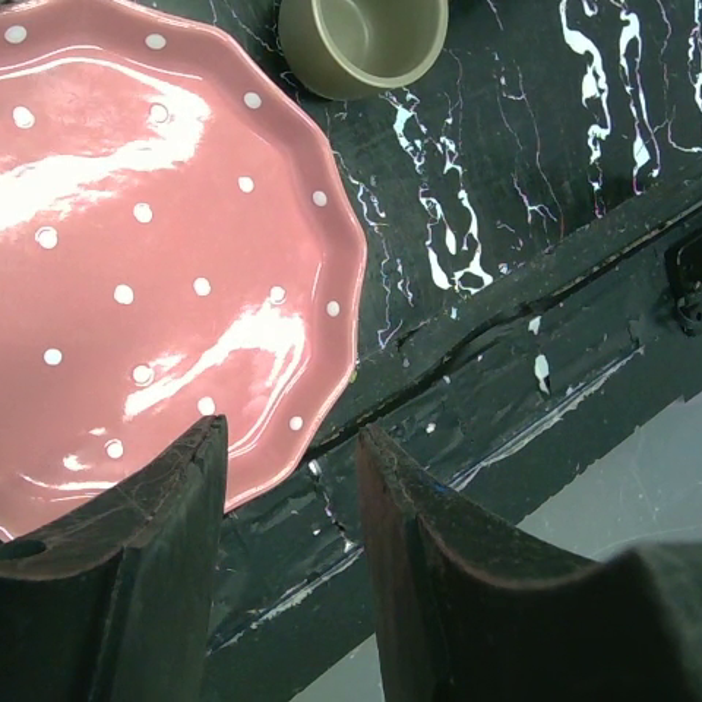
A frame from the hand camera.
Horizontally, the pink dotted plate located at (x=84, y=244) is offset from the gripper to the left.
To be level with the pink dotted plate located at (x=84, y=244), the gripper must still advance 9.6 cm.
